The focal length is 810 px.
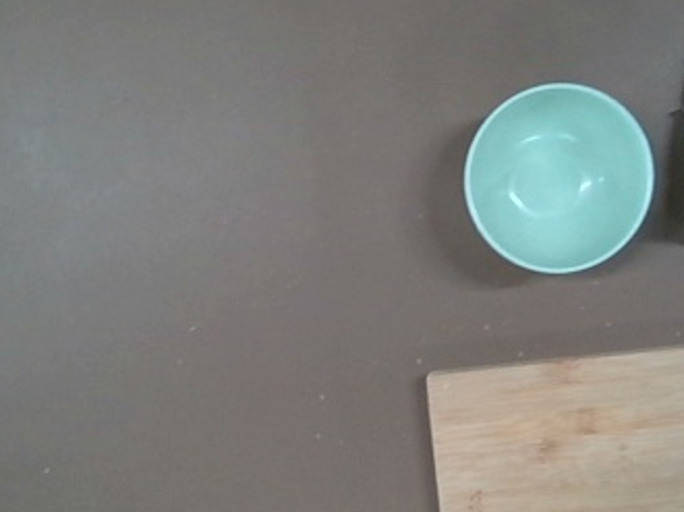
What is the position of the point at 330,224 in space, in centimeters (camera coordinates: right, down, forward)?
(-0.8, -2.1, 58.2)

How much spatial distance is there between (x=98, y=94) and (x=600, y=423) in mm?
428

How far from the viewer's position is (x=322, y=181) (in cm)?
58.2

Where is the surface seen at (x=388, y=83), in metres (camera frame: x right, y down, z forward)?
(0.033, -0.120, 0.575)

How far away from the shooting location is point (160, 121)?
591mm

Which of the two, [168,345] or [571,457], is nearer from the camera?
[571,457]

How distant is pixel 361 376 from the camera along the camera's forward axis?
582 mm

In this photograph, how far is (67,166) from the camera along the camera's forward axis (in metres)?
0.60

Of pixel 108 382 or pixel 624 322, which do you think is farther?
pixel 108 382

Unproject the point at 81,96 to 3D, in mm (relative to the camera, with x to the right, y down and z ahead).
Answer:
(-185, -113, 596)

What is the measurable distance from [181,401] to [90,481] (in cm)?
9.5

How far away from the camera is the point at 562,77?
564 mm

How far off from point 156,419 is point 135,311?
8.2cm

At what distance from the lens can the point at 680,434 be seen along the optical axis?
1.791ft

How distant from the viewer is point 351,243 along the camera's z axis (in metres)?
0.58

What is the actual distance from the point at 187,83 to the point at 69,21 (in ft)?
0.31

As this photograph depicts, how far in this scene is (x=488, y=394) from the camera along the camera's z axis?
562 mm

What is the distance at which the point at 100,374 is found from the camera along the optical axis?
60.1 cm

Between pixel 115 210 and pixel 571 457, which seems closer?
pixel 571 457

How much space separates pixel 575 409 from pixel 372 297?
165 mm

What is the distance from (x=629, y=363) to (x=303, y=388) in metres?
0.23
